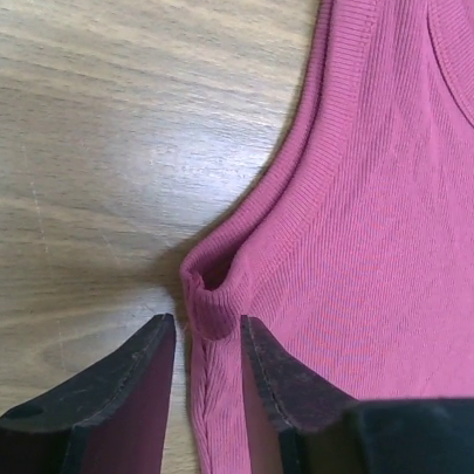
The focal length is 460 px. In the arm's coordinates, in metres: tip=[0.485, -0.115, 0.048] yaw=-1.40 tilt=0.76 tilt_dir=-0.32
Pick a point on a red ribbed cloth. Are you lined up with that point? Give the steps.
Red ribbed cloth: at (412, 241)
Where the gripper would land if it went straight down: (186, 308)
Gap right in the image ≈ 0.116 m
Gap up in the image ≈ 0.014 m
Image right, in the arm's axes = (cos(yaw), sin(yaw)) = (cos(-1.40), sin(-1.40)) = (0.170, -0.985)
Image up, in the arm's axes = (-sin(yaw), cos(yaw)) = (0.985, 0.170)
Move = gap right * image right + gap up * image up = 0.116 * (0.170, -0.985) + 0.014 * (0.985, 0.170) = (0.034, -0.112) m
Target = tip + move = (0.485, -0.115) + (0.034, -0.112) = (0.519, -0.227) m
Distance to move = sqrt(0.034^2 + (-0.112)^2) = 0.117 m
Lined up (within 0.02 m)? 0.117 >= 0.02, so no
